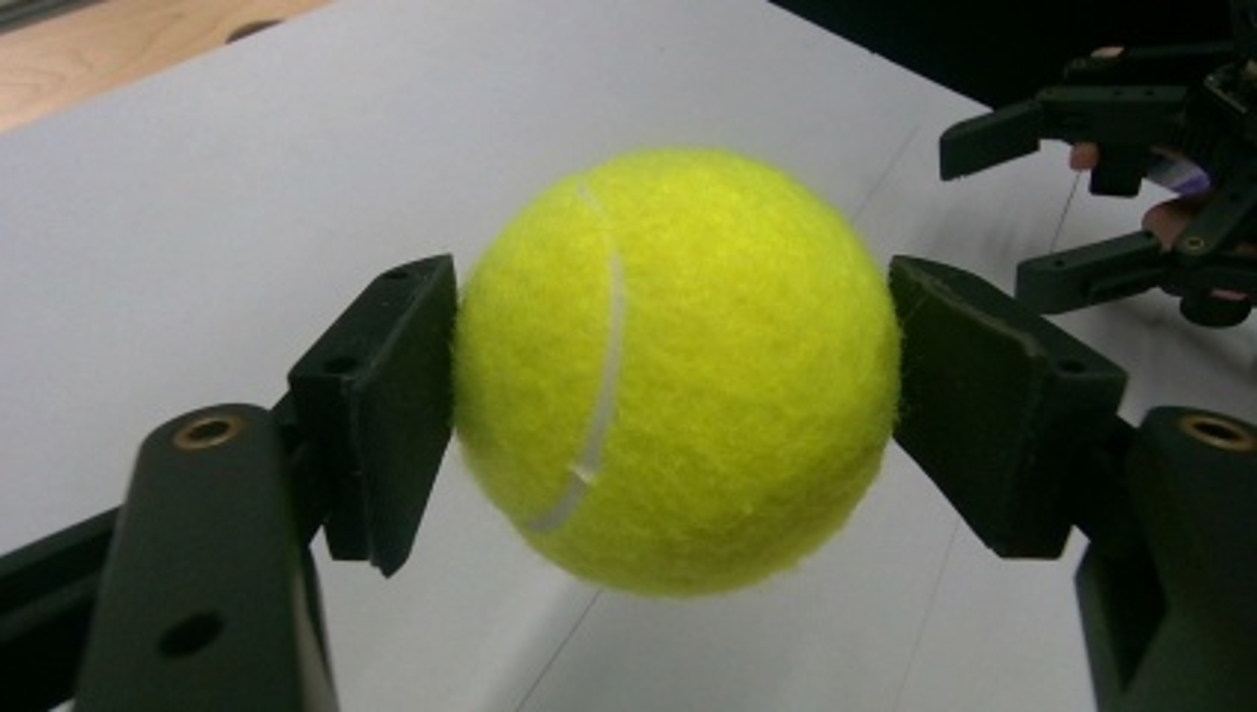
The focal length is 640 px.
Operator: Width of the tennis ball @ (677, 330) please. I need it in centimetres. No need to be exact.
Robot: 7 centimetres.
